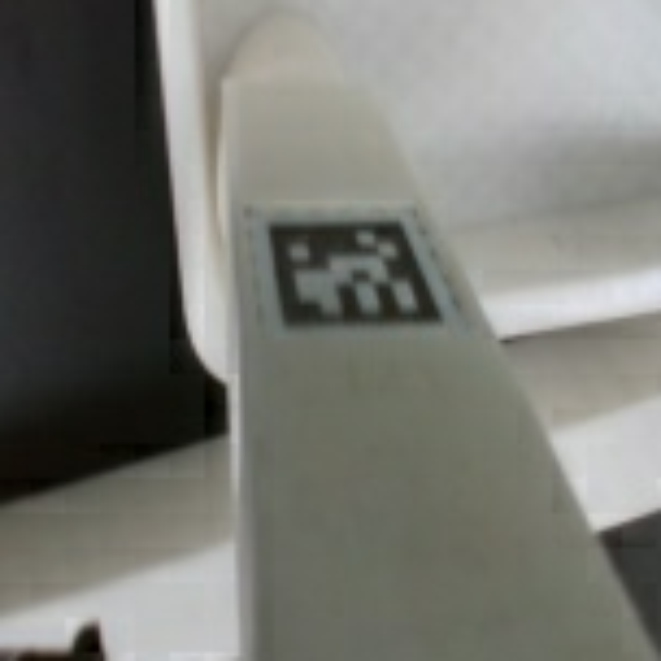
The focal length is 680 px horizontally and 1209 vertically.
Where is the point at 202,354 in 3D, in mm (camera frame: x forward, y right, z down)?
(153, -28, 3)

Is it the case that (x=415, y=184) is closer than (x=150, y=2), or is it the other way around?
(x=415, y=184)

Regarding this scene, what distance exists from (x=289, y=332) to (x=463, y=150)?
110mm

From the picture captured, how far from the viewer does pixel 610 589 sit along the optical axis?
60 millimetres

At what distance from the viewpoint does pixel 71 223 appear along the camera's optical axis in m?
0.18

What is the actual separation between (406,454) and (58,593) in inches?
4.94

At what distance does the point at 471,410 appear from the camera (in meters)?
0.07

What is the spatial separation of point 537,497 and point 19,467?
0.16 metres

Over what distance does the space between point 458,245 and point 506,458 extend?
11.5 cm

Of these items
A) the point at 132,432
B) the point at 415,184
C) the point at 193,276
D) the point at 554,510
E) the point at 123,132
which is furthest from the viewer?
the point at 132,432

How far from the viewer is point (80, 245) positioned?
0.582 feet

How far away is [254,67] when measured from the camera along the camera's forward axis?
158 mm

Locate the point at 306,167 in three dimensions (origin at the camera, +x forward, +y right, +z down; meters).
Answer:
(0.114, -0.004, -0.015)

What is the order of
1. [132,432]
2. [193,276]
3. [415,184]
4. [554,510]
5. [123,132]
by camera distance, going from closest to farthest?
1. [554,510]
2. [415,184]
3. [193,276]
4. [123,132]
5. [132,432]

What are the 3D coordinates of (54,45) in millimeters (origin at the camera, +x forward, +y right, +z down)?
(165, -65, -38)

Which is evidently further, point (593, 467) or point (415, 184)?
point (593, 467)

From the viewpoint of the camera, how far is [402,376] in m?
0.08

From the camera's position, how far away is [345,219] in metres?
0.10

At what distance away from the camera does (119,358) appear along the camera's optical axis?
0.611 ft

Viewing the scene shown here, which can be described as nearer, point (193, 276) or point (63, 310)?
point (193, 276)

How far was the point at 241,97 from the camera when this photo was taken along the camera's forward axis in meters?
0.13

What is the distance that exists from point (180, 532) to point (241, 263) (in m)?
0.09

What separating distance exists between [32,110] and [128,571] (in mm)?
67
